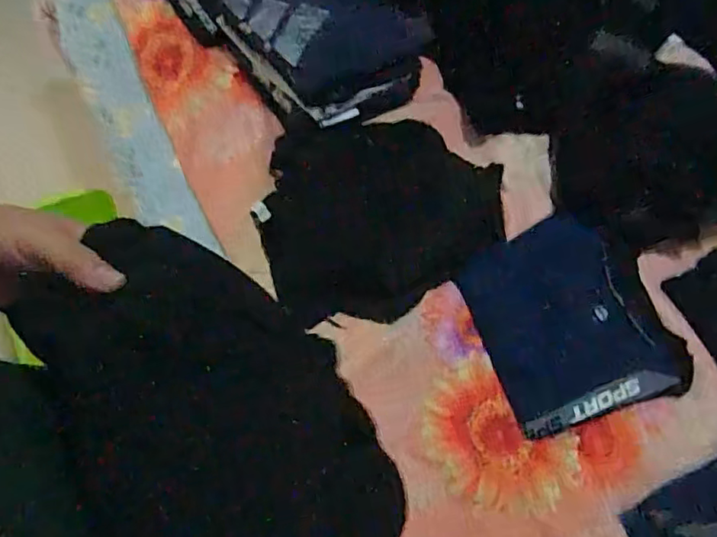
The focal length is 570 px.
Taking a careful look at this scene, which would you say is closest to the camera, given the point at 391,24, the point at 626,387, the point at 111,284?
the point at 111,284

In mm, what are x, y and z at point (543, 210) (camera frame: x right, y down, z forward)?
(321, -101, 992)

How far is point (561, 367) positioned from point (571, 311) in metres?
0.095

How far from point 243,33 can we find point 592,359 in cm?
77.6

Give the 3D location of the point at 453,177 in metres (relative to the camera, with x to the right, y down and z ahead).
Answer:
(0.166, -0.159, 1.000)

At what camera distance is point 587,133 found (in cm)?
104.6

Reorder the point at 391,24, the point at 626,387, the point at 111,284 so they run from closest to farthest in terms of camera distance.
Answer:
the point at 111,284
the point at 626,387
the point at 391,24

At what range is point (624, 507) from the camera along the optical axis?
0.845m

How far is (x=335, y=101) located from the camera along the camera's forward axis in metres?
0.958

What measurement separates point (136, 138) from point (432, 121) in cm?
54.0

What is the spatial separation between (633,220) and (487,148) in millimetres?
277

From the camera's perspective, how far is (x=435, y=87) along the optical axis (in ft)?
3.495

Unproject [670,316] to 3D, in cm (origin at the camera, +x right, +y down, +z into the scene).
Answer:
(51.2, 7.8, 94.0)

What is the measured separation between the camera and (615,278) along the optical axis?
954mm

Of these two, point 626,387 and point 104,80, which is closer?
point 626,387

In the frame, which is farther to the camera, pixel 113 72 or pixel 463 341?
pixel 113 72

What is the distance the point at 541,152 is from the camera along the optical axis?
101.7 centimetres

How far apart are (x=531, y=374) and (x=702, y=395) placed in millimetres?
272

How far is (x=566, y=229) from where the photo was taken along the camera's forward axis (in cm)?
97.9

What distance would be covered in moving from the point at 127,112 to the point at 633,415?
1.008m

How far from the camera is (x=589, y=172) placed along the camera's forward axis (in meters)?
1.005

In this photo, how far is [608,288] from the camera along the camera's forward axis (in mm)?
945

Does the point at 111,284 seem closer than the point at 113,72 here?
Yes
